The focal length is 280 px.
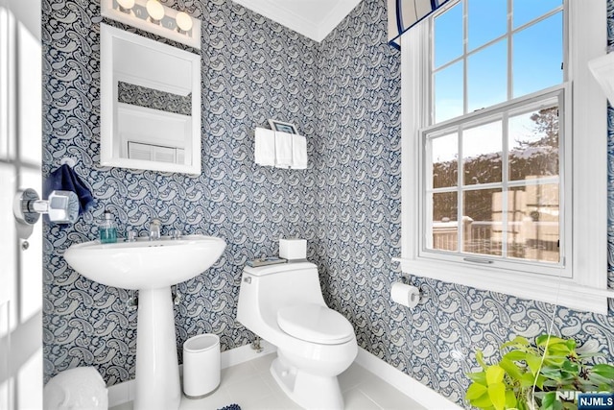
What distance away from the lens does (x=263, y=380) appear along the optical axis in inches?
65.2

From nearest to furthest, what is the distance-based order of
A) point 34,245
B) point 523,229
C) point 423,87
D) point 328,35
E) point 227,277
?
point 34,245, point 523,229, point 423,87, point 227,277, point 328,35

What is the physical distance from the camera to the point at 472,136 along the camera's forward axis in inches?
53.3

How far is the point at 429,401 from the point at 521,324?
676mm

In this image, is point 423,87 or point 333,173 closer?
point 423,87

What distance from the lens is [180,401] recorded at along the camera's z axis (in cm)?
147

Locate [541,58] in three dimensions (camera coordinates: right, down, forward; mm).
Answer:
(954, -597, 1128)

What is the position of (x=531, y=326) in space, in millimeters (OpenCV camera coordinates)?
(865, 470, 1070)

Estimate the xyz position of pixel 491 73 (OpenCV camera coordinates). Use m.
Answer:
(0.85, -0.61, 1.28)

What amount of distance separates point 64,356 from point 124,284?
23.8 inches

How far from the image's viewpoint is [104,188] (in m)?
1.46

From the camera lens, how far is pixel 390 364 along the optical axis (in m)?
1.64

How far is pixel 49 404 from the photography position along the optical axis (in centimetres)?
110

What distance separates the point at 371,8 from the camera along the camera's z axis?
69.6 inches

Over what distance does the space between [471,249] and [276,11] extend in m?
2.03

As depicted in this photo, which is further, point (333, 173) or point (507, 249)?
point (333, 173)

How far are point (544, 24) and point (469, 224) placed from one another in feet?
2.86

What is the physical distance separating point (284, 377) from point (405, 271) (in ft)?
3.04

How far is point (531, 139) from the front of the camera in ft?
3.78

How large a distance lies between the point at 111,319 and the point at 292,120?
1.68 metres

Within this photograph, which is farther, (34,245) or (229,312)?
(229,312)

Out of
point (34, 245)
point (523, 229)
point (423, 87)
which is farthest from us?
point (423, 87)

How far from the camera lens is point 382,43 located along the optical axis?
171 centimetres
